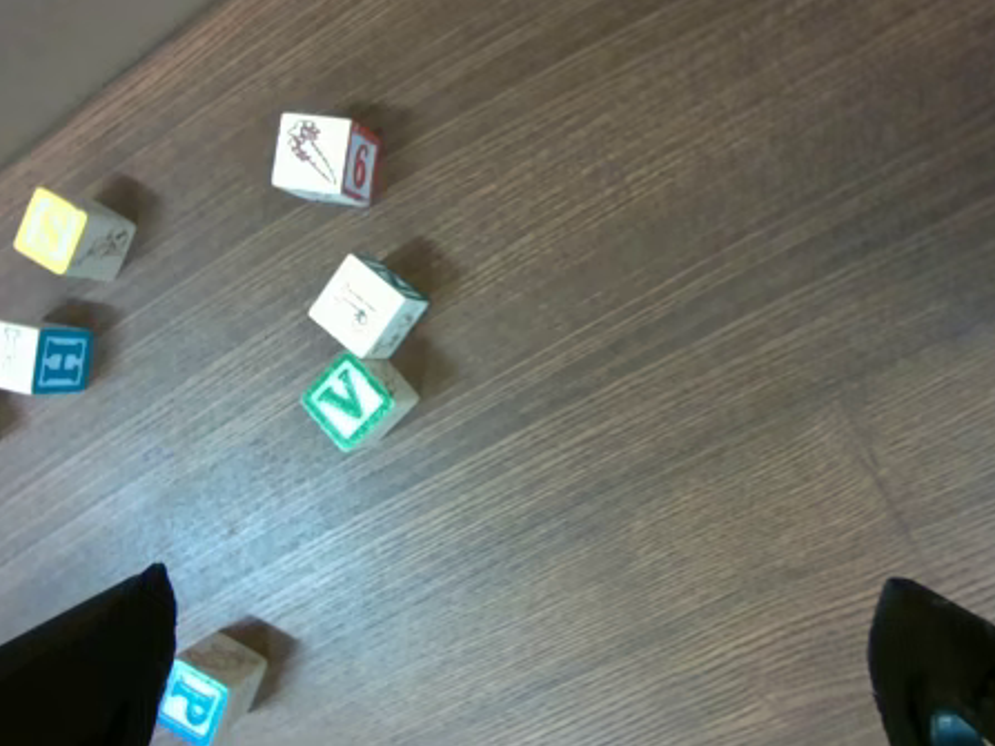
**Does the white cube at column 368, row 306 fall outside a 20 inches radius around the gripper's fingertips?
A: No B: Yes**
A

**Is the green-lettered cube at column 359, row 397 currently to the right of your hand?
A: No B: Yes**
A

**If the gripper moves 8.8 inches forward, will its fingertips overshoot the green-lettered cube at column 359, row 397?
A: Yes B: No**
A

